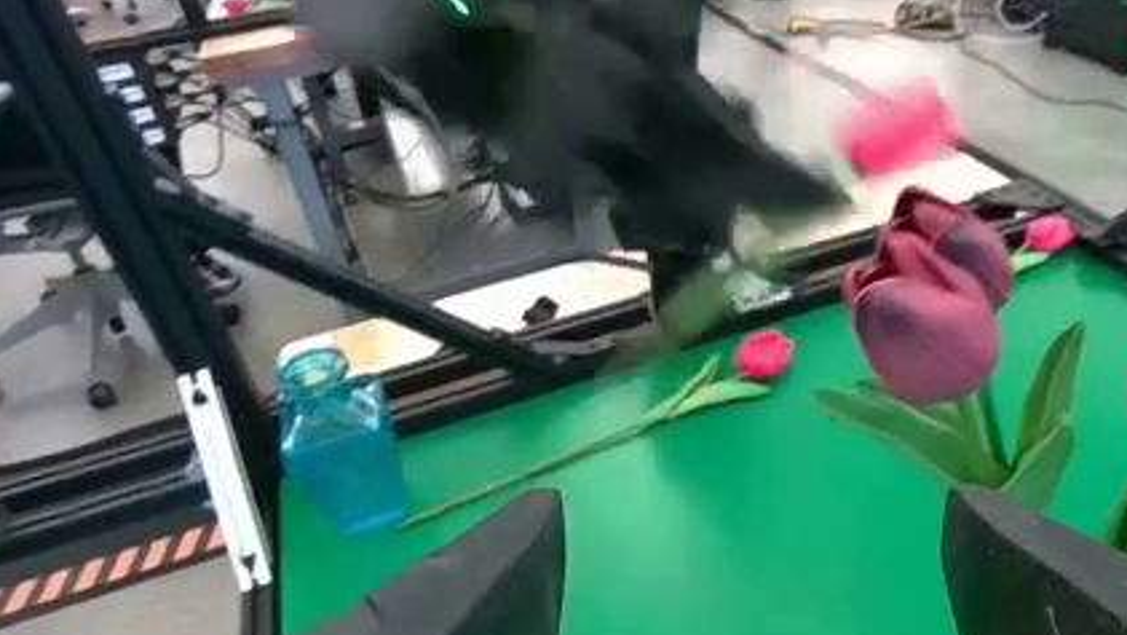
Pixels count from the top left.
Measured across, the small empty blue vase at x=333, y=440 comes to 0.071 m.
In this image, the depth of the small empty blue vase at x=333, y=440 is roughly 0.565 m.
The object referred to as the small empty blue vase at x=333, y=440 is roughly 0.136 m long.
